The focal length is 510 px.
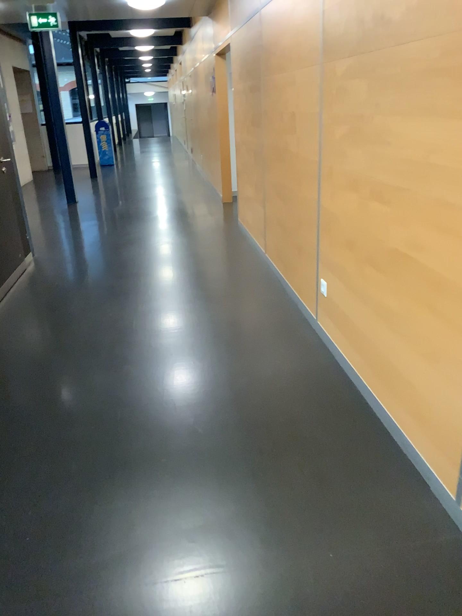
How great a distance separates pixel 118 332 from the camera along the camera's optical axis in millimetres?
3400

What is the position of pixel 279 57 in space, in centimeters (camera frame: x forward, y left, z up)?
(355, -34, 169)

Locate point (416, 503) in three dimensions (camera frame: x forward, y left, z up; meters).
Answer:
(1.87, -0.68, -0.74)

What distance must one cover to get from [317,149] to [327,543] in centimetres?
207

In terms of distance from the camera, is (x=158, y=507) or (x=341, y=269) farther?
(x=341, y=269)

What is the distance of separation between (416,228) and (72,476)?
166cm

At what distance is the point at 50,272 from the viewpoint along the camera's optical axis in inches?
186

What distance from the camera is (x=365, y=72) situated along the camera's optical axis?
215 centimetres

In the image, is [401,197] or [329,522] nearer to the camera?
[329,522]

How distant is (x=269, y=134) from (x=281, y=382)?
2.19 metres

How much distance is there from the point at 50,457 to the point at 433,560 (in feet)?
5.06

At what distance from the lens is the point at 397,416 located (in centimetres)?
218

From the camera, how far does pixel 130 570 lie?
1653 millimetres

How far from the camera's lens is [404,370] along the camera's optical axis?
81.3 inches

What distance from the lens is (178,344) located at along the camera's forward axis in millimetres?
3199

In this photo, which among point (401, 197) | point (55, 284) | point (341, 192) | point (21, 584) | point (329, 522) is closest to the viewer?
point (21, 584)

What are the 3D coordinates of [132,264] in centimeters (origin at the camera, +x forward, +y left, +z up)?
(478, 91, 34)

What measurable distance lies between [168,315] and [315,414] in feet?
5.04

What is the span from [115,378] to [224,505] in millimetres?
1157

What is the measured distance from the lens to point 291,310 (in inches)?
142

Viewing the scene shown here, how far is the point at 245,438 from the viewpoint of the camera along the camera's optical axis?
2.28 meters

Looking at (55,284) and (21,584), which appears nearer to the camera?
(21,584)

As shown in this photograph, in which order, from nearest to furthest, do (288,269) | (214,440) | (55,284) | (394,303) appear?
(394,303) → (214,440) → (288,269) → (55,284)
